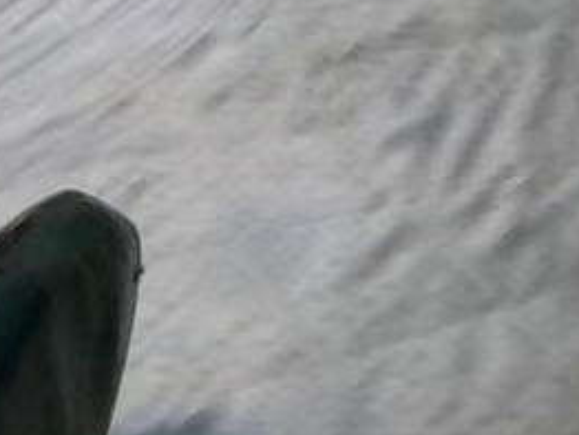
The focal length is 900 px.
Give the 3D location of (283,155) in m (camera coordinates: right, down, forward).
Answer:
(-0.003, -0.039, 0.584)

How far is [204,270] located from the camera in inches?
19.12

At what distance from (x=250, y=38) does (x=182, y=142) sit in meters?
0.167

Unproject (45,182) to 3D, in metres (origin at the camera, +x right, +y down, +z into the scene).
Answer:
(-0.145, -0.021, 0.550)

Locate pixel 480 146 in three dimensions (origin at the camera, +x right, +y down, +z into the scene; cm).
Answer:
(13.1, -4.8, 60.6)

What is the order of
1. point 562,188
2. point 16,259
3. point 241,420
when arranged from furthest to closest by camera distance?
1. point 562,188
2. point 241,420
3. point 16,259

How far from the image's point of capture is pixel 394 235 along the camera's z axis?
0.518 metres

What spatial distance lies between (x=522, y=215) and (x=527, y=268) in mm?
53

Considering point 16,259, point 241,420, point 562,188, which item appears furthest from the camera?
point 562,188

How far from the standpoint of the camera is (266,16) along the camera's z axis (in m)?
0.760

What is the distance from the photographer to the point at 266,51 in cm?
70.5

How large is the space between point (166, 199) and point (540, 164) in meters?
0.247

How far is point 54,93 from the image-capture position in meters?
0.637

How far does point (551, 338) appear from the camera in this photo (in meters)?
0.453

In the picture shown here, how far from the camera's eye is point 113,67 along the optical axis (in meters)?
0.672

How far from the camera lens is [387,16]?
0.774 m

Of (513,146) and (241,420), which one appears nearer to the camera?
(241,420)

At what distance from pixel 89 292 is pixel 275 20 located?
2.277 ft

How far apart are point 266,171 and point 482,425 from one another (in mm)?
229

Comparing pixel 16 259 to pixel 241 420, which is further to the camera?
pixel 241 420

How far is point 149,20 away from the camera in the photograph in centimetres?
74.3

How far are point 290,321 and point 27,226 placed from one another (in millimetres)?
375
